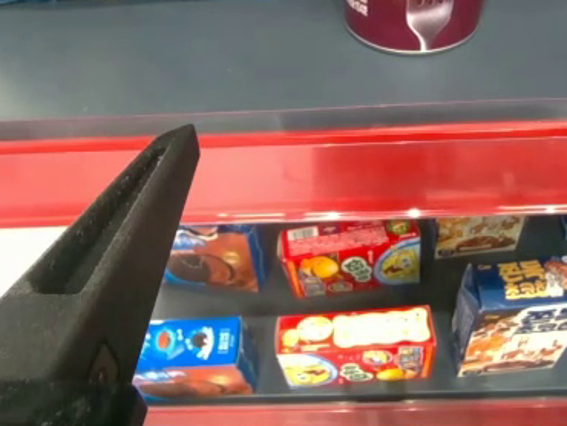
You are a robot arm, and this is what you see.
Which way should the gripper drift, left or right, to steer clear of the red edge strip? left
Was the camera aimed too far right to have the red edge strip centred? no
